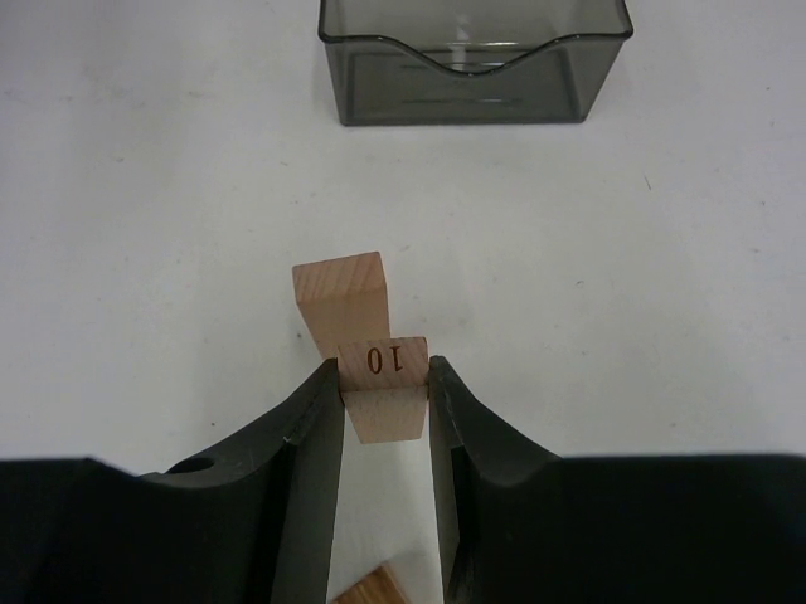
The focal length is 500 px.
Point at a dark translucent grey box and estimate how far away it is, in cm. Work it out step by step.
Position in the image: (412, 62)
Edge pixels: (329, 62), (612, 62)
Size in the image = 612 − 329 = 283 px
Physical size ≈ 15.1 cm
Depth = focal length × physical size / size in the image = 500 × 15.1 / 283 = 26.7 cm
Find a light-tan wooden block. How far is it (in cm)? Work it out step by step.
Position in the image: (343, 301)
Edge pixels: (301, 313), (386, 298)
Size in the image = √((386 − 301)² + (313 − 298)²) = 86 px
Physical size ≈ 2.9 cm
Depth = focal length × physical size / size in the image = 500 × 2.9 / 86 = 16.9 cm
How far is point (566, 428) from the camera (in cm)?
22.8
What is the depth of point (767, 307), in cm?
25.3
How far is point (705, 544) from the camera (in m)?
0.03
